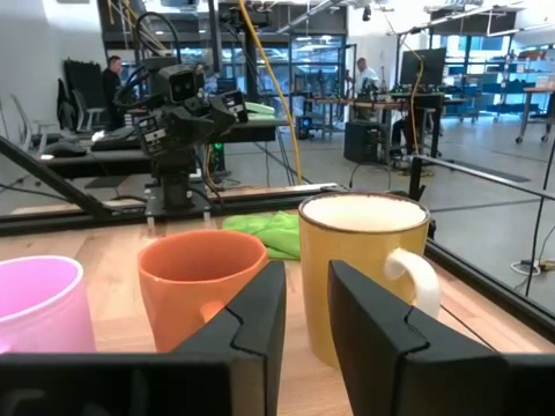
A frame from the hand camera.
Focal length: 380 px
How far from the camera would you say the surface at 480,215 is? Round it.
3.20 metres
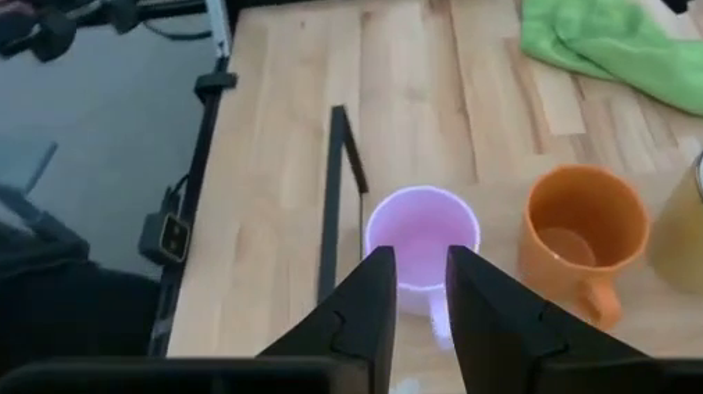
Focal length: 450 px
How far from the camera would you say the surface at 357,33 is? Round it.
0.70 metres
